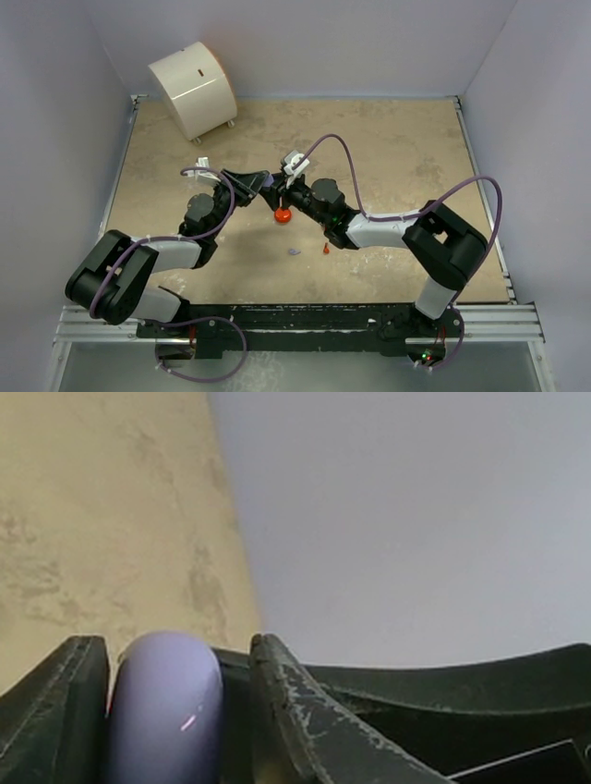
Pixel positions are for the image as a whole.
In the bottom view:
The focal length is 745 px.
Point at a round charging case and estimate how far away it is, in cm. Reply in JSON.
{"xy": [161, 758], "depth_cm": 12.1}
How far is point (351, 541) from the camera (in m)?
0.822
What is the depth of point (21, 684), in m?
0.115
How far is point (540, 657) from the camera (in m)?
0.189
